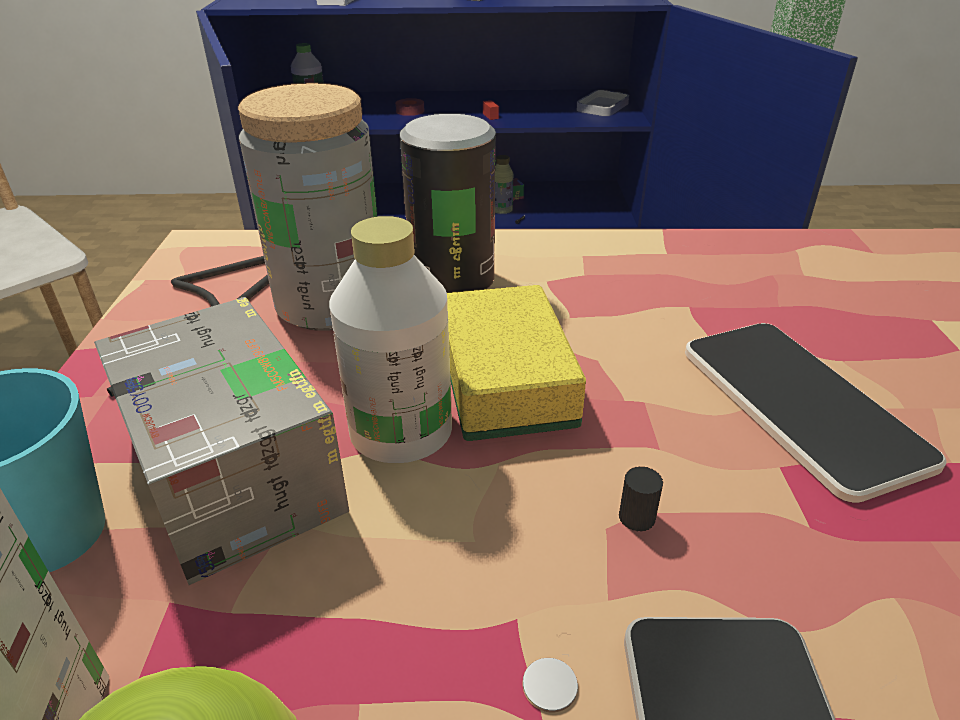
[request] Where along the depth axis is the can seen at [451, 197], counting from the camera?
[reply] 0.483m
[request] What's the depth of the cap seen at [640, 498] in this frame?
[reply] 0.344m
[request] More than 0.8m between the camera and pixel [202, 390]? (Y/N)
[reply] N
